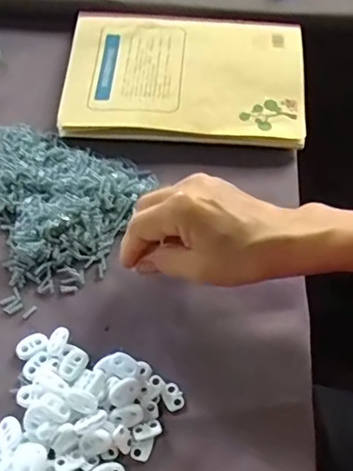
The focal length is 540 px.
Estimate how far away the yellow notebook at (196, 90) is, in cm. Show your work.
Endpoints: (64, 76), (304, 88)
True size ≈ 21.1 cm
Size in the image = √((304 - 64)² + (88 - 76)²) = 240 px
Distance = focal length · true size / size in the image = 540 · 21.1 / 240 = 47.5 cm
